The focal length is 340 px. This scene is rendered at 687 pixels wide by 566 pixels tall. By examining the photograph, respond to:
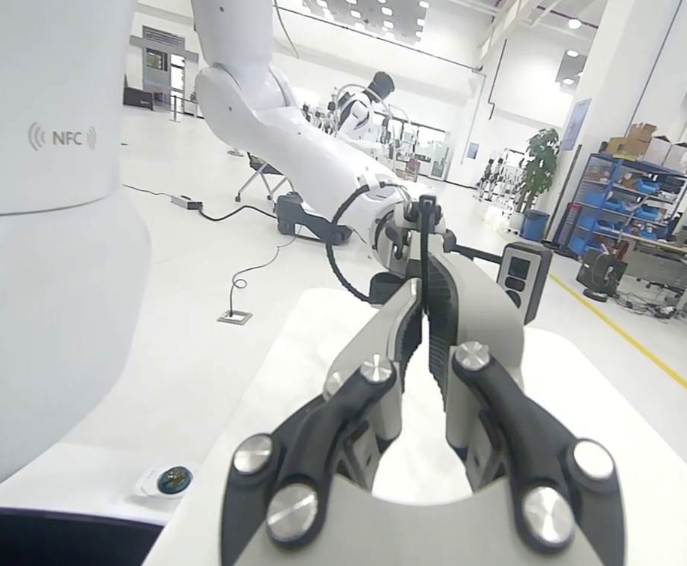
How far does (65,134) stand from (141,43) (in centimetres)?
768.6

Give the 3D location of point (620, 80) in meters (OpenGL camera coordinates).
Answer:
(3.440, 2.551, -3.449)

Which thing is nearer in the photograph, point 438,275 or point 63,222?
point 438,275

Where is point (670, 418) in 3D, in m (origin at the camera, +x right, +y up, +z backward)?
(1.732, -0.731, -1.439)

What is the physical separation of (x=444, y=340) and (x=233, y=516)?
6.8 cm

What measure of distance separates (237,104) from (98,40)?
0.825 ft

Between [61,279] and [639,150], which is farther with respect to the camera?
[639,150]

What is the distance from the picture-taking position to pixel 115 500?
652 millimetres

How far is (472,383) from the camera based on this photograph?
78 millimetres

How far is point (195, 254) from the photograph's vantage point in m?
2.476

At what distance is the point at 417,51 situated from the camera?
602.8 centimetres

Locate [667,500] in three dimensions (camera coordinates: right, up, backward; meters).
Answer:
(0.378, -0.259, -0.320)

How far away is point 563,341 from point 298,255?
2.313 meters

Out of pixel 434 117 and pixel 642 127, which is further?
pixel 434 117

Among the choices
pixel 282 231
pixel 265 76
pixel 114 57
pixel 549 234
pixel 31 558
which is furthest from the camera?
pixel 549 234

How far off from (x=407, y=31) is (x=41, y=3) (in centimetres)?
762.1

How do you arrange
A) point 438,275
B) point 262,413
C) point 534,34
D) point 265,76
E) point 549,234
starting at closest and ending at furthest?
point 438,275
point 262,413
point 265,76
point 549,234
point 534,34

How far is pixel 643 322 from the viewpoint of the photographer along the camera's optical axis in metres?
2.573

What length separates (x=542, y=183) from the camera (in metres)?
4.648

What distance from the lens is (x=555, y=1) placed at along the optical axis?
499.0cm

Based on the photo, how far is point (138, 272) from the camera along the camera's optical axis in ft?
1.081

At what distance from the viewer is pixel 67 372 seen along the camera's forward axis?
291 mm

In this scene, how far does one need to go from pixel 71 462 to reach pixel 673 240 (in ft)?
15.159
